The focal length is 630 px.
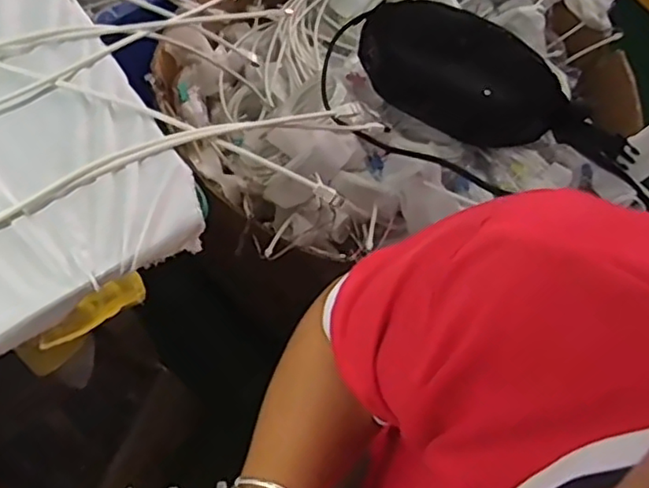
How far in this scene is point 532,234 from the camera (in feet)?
0.789

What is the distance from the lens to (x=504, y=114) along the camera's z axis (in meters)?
0.731

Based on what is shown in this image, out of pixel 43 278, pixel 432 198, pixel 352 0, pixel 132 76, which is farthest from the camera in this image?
pixel 352 0

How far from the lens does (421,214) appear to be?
2.393 ft

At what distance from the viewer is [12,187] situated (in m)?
0.468

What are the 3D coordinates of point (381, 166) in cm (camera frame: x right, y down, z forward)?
(6.8, -9.3, 75.3)

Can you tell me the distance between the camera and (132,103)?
50.2 centimetres

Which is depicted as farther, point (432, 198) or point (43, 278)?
point (432, 198)

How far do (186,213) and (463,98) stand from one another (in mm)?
395

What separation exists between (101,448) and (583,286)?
1.014m

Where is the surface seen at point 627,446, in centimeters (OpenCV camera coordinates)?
(9.4, 6.2, 19.9)

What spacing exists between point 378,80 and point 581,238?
0.584 metres

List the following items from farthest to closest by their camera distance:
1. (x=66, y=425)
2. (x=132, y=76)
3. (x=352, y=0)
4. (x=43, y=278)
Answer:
(x=66, y=425) > (x=352, y=0) > (x=132, y=76) > (x=43, y=278)

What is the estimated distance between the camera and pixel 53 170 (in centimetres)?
47.2

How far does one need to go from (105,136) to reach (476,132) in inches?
17.48

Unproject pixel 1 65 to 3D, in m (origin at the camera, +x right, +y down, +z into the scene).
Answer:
(-0.264, -0.146, 0.504)

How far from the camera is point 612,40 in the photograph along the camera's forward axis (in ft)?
2.867

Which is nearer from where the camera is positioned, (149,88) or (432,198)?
(432,198)

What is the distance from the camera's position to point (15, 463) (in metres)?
1.032

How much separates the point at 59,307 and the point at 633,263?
1.243 ft

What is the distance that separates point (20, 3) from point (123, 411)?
2.407ft

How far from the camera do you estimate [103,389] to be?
1065 millimetres

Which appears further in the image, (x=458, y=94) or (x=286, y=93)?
(x=286, y=93)
